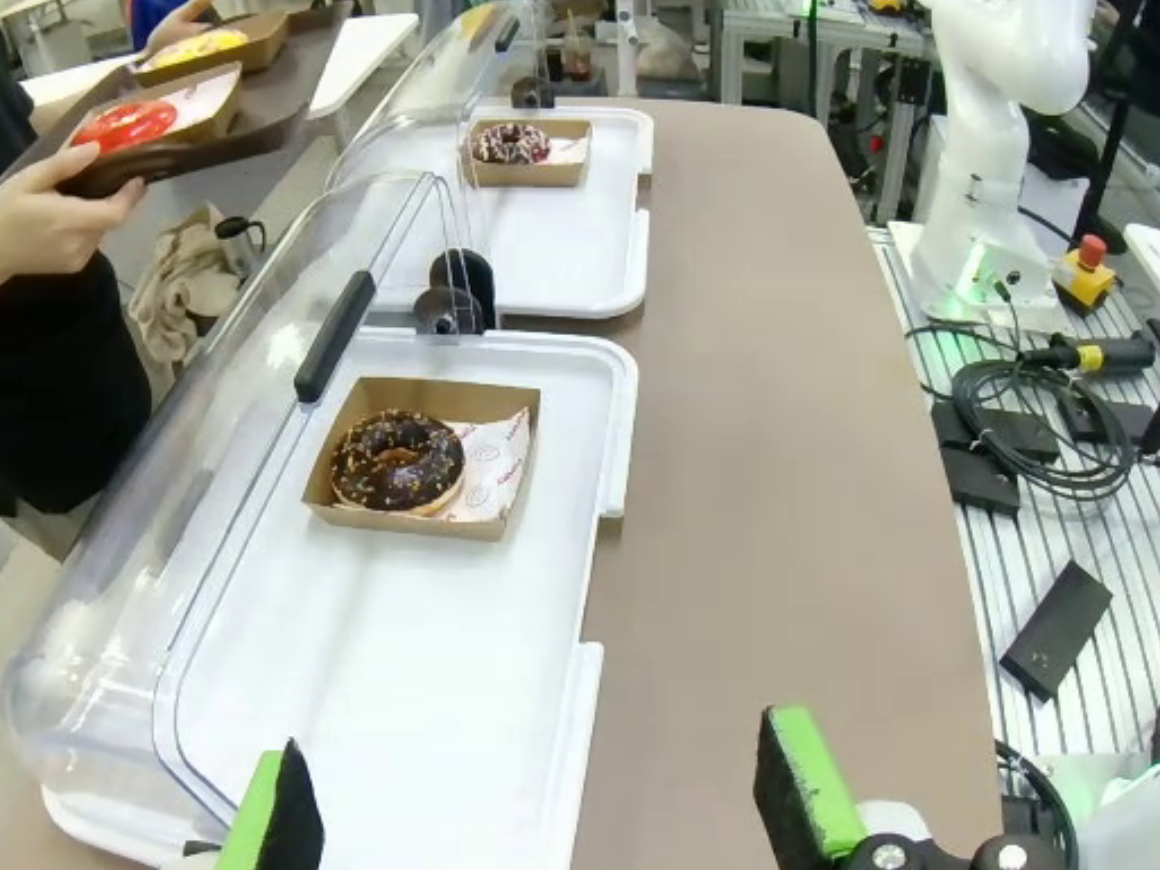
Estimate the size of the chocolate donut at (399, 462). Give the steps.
Real size ≈ 9.2 cm
Edges: (332, 454), (462, 467)
Apparent size = √((462 - 332)² + (467 - 454)²) = 131 px
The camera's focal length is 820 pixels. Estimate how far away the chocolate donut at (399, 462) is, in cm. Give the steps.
Depth = focal length · real size / apparent size = 820 · 9.2 / 131 = 57.6 cm
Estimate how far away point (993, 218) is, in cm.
80.4
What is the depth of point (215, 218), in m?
1.67
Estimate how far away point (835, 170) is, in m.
0.86
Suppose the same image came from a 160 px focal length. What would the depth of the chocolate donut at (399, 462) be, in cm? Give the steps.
Depth = focal length · real size / apparent size = 160 · 9.2 / 131 = 11.2 cm
